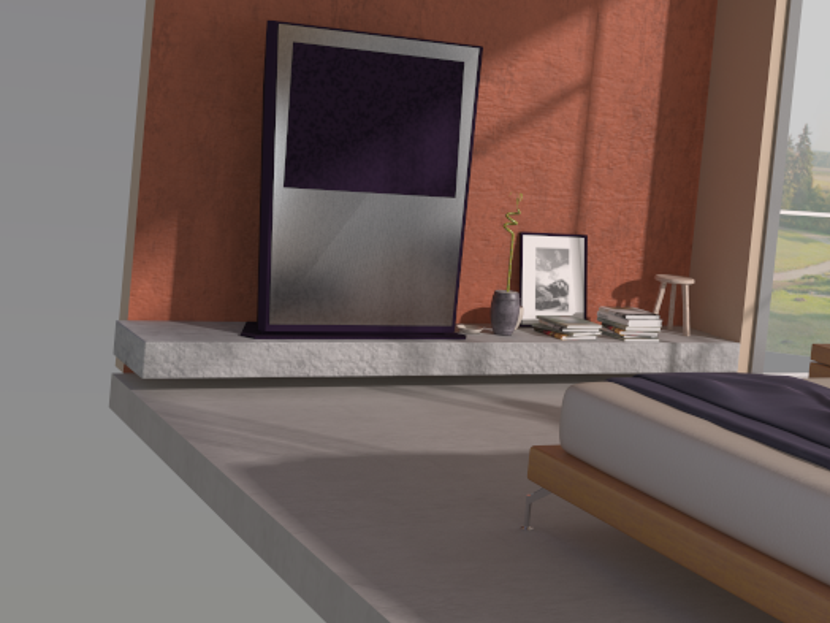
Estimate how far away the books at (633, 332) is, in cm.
823.7
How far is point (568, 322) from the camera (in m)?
8.065
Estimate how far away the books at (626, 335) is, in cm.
825.7
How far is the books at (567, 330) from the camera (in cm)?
808.3
